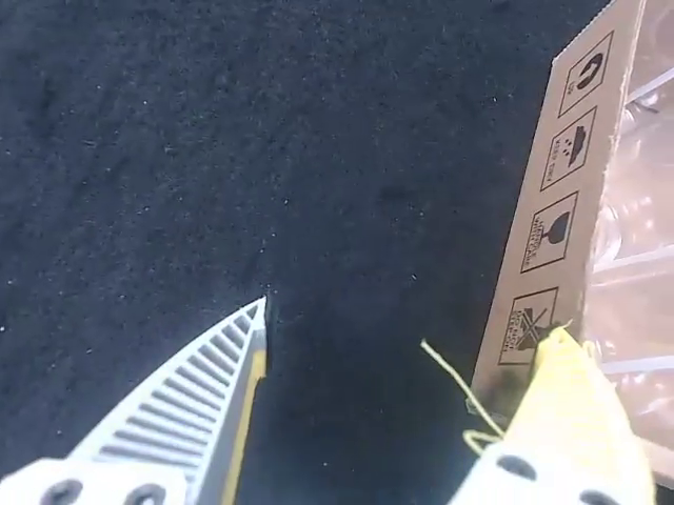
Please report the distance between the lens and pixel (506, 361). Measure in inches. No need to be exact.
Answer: approx. 6 inches
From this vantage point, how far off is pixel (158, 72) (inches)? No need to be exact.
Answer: approx. 7 inches
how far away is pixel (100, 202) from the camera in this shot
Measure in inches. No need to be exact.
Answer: approx. 6 inches
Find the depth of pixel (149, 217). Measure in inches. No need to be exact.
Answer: approx. 6 inches
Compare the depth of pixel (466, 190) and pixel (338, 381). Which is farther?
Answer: pixel (466, 190)
